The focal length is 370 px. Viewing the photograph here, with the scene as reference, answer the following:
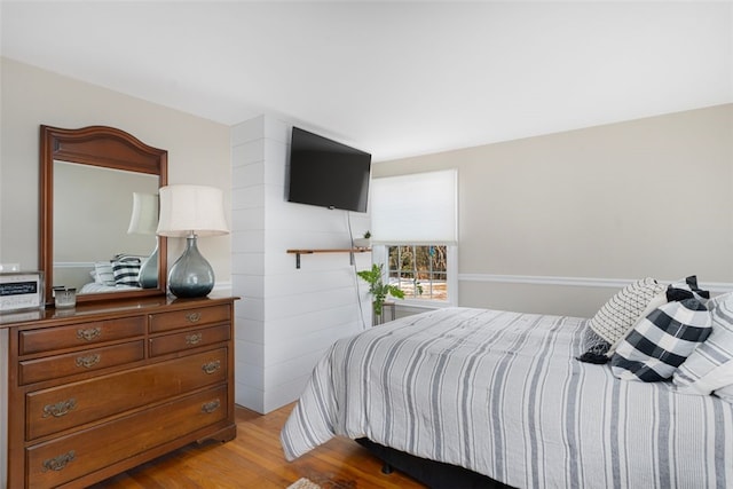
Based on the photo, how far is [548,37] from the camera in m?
1.89

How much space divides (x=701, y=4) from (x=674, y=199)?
175 cm

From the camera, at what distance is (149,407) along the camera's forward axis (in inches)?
79.2

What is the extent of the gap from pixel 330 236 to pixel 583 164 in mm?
2369

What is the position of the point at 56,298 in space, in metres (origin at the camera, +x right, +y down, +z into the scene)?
(-1.63, 0.28, 1.96)

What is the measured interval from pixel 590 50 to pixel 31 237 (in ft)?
10.7

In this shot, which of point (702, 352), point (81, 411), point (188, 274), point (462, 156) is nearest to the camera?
point (702, 352)

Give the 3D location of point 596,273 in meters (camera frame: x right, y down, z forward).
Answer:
(2.00, 0.25, 3.25)

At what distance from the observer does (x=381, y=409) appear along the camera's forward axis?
6.07ft

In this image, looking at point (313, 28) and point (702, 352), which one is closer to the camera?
point (702, 352)

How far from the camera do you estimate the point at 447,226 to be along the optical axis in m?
4.01

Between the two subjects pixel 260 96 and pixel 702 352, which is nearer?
pixel 702 352

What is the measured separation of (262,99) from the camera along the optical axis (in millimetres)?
2631

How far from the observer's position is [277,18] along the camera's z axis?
1.74m

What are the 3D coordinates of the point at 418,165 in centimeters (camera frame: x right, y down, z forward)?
(59, -90, 424)

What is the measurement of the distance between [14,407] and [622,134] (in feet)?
14.0

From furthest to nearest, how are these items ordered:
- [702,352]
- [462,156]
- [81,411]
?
[462,156] > [81,411] > [702,352]

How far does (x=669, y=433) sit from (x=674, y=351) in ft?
1.08

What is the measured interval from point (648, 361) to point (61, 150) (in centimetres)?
317

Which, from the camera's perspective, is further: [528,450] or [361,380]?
[361,380]

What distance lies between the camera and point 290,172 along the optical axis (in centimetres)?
301

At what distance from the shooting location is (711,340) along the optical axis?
1402mm

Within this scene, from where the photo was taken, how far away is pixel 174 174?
2.76m
